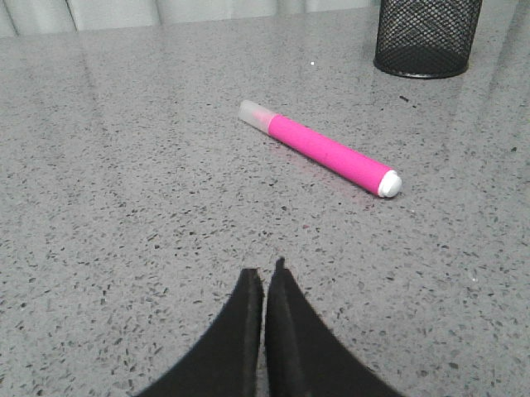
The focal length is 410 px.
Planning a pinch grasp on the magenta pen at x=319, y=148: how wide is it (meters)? Looks like 0.016 m.
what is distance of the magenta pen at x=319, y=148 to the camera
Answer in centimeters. It's about 24.0 cm away.
